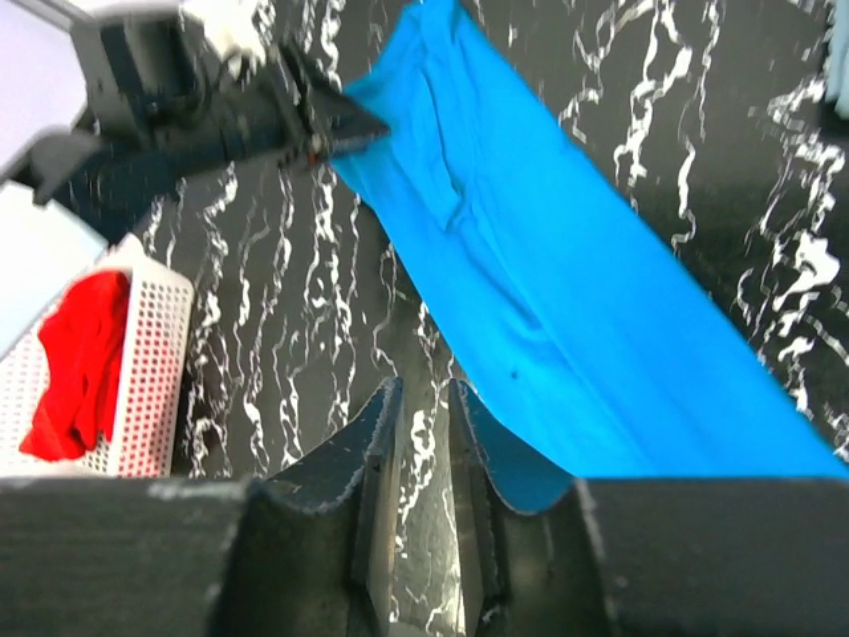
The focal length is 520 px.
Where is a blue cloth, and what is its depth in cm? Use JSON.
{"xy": [588, 339], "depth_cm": 43.5}
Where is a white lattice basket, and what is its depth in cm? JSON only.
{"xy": [139, 450], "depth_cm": 57.7}
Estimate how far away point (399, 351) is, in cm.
51.7
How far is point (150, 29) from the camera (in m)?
0.344
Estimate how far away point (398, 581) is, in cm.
49.6
